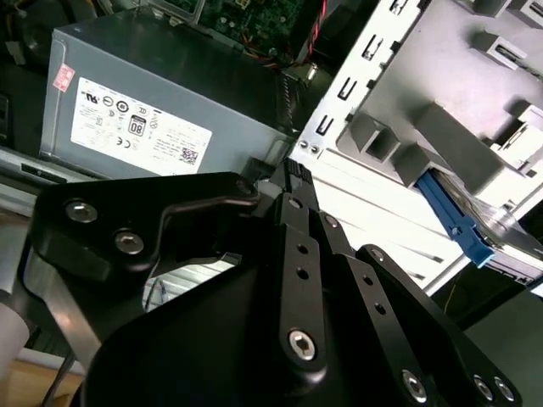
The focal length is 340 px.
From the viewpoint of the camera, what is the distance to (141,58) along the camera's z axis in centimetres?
19.0

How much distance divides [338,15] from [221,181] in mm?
114

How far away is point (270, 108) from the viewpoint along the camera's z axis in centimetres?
22.4

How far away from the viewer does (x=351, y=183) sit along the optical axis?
0.407 m

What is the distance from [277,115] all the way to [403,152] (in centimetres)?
21.3

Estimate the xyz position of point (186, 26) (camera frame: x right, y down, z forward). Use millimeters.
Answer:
(-71, -148, 282)

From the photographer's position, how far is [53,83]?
184 millimetres

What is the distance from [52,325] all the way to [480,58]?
387 millimetres

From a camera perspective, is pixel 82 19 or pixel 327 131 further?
pixel 82 19

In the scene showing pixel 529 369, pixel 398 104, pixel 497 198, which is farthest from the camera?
pixel 529 369

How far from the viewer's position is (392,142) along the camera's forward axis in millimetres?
333

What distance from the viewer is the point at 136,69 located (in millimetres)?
180

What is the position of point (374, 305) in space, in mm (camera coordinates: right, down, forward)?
(26, 26, 85)

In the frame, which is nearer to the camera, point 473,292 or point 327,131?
point 327,131

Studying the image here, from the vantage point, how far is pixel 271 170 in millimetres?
208

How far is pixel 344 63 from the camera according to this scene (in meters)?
0.164

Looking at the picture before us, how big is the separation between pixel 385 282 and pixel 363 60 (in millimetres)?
110

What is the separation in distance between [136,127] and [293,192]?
11.6 cm

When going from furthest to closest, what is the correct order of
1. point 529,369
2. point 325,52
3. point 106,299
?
point 529,369, point 325,52, point 106,299

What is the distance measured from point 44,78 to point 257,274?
33.0cm

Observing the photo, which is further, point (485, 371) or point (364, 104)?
point (364, 104)

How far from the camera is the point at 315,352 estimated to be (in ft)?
0.210

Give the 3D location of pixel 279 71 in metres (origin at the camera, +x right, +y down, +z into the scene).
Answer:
(0.009, -0.121, 0.311)
